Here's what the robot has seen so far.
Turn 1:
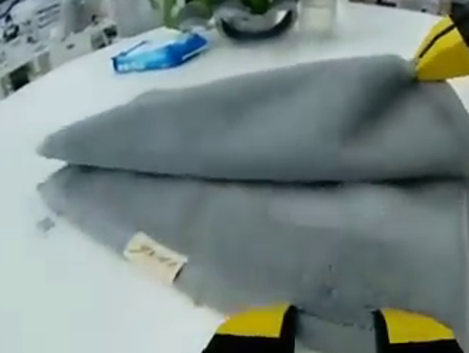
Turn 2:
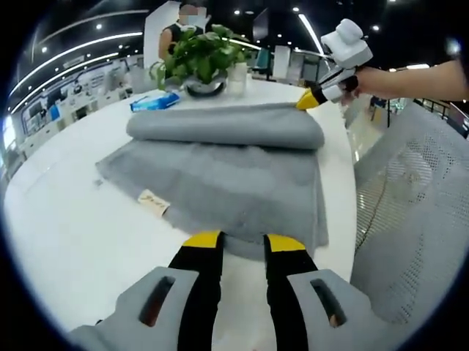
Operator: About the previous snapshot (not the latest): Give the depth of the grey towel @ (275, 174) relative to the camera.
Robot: 18.1 centimetres
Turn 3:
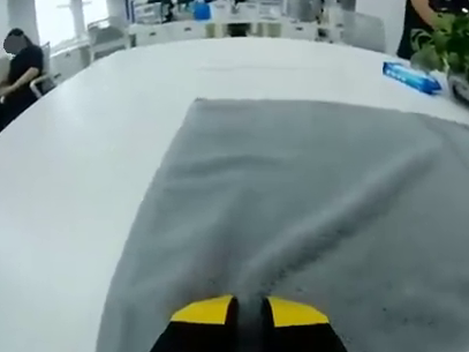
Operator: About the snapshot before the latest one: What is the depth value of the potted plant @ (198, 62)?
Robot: 40.4 centimetres
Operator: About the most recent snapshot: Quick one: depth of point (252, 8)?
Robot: 263.3 centimetres
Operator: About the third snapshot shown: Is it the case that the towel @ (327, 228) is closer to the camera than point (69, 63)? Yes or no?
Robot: Yes
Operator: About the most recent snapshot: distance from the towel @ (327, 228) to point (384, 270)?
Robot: 5.0 centimetres
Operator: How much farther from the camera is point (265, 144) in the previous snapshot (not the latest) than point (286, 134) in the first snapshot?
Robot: 5.0 centimetres
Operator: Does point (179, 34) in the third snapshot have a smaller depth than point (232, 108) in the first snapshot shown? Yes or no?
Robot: No
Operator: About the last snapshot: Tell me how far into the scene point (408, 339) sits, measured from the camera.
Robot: 8.9 centimetres
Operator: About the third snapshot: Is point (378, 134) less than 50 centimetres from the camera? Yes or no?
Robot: Yes
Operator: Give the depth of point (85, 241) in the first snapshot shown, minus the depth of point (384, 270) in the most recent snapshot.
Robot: 5.5 centimetres
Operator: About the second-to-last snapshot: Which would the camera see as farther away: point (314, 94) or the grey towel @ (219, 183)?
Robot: Point (314, 94)
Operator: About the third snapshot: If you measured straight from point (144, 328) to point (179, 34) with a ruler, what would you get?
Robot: 269.7 centimetres
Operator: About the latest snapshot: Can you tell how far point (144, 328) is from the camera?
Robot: 10.6 centimetres
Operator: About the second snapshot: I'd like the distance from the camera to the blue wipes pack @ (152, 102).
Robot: 40.8 centimetres
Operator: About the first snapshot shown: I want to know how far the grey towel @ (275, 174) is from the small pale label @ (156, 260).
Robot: 8.6 centimetres
